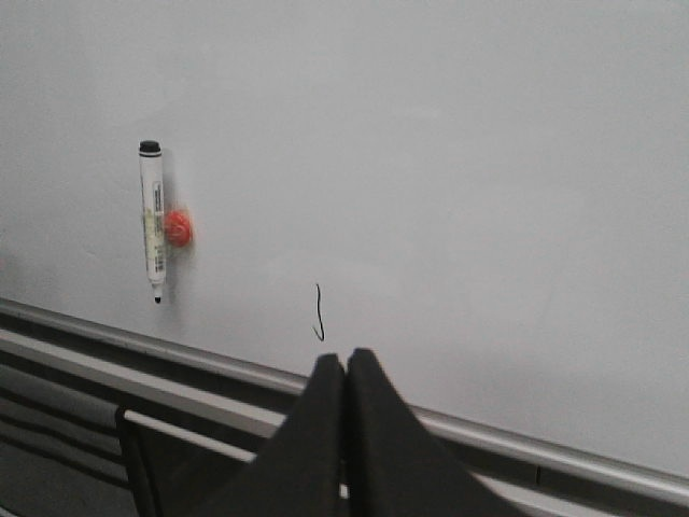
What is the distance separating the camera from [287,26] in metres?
0.32

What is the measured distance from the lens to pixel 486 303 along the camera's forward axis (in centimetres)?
32.5

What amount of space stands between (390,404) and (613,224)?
0.773 feet

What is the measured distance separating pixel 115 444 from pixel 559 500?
1.486ft

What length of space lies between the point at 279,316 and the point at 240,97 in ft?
0.53

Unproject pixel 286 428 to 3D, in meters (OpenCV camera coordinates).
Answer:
(-0.010, 0.028, 0.081)

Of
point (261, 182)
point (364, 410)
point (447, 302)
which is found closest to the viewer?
point (364, 410)

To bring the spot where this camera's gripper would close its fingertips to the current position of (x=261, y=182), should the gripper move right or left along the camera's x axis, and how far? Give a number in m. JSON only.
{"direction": "left", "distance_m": 0.062}

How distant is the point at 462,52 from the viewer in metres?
0.28

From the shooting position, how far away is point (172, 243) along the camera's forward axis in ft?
1.37

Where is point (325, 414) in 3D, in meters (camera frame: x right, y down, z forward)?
(-0.004, 0.027, 0.085)

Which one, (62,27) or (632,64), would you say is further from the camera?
(62,27)

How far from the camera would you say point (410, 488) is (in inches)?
2.57

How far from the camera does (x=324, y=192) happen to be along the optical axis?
1.143ft

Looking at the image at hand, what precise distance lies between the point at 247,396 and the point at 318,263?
16.4 cm

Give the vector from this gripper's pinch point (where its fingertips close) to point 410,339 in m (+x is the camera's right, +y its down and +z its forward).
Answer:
(0.041, 0.031, 0.241)

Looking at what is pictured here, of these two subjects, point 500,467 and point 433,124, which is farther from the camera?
point 500,467

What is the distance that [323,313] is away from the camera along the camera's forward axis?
15.13 inches

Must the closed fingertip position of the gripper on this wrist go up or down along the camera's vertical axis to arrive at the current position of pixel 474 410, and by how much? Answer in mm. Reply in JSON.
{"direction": "down", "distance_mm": 78}

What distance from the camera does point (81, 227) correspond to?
0.48 m

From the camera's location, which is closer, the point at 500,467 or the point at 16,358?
the point at 500,467

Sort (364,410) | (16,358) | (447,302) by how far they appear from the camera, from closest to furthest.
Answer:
1. (364,410)
2. (447,302)
3. (16,358)

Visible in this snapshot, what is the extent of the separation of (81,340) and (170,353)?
0.464 ft

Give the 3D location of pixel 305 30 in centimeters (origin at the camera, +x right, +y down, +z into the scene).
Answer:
(-2.6, -13.0, 31.7)

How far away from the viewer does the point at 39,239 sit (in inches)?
20.18

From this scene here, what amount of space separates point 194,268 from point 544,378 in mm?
274

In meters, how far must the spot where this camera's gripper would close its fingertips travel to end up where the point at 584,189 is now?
0.21
